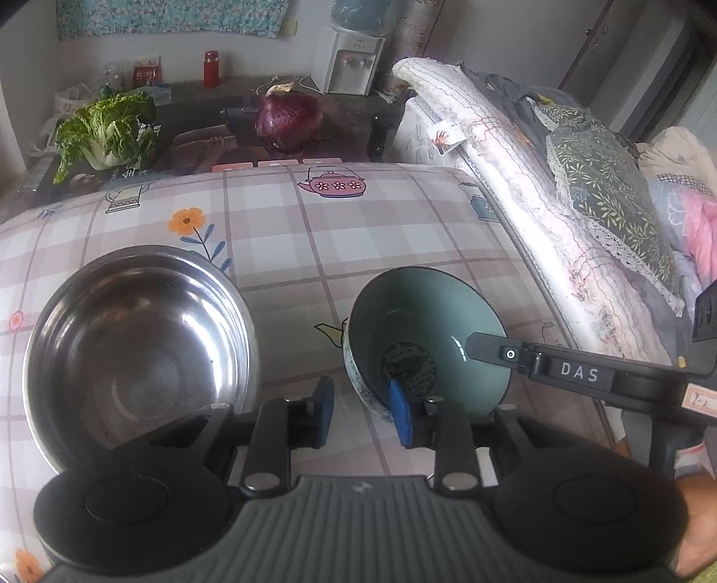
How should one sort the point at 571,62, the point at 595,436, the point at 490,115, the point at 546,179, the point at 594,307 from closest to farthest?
1. the point at 595,436
2. the point at 594,307
3. the point at 546,179
4. the point at 490,115
5. the point at 571,62

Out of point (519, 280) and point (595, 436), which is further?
point (519, 280)

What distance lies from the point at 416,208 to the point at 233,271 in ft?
0.674

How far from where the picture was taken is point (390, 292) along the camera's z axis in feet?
0.726

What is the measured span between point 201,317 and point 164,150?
13.76 inches

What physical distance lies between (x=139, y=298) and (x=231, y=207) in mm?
133

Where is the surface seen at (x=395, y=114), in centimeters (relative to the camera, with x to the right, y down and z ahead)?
(8.0, -44.0, 67.3)

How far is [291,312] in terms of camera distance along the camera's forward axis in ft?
0.824

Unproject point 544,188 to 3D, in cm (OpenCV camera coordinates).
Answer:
(23.0, -14.7, 35.4)

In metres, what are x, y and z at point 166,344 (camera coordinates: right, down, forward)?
(-0.135, 0.027, 0.202)

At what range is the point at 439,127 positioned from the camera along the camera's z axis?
475 millimetres

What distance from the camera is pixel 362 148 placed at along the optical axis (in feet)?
1.576

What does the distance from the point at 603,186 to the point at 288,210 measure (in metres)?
0.411

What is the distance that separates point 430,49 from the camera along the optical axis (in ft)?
4.763

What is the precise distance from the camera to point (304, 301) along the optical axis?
0.259 metres

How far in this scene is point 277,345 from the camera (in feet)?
0.769

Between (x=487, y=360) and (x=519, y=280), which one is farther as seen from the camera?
(x=519, y=280)

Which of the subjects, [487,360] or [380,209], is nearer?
[487,360]

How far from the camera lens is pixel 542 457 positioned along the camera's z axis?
0.060 m

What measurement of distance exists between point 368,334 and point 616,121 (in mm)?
3452

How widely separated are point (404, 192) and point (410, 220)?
4.7cm

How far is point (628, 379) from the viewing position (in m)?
0.109

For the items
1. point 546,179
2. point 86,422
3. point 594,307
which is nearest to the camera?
point 86,422
